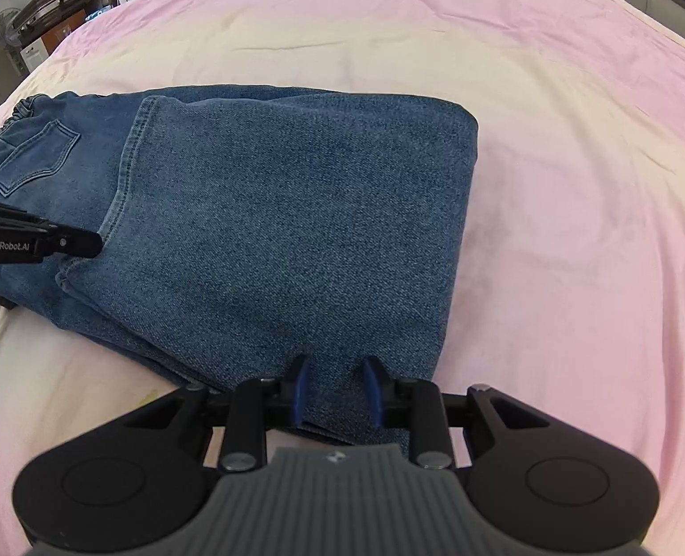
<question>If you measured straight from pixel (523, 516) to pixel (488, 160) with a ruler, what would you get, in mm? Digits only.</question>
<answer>227</answer>
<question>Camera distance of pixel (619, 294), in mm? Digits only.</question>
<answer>164</answer>
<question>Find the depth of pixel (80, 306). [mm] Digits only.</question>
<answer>172</answer>
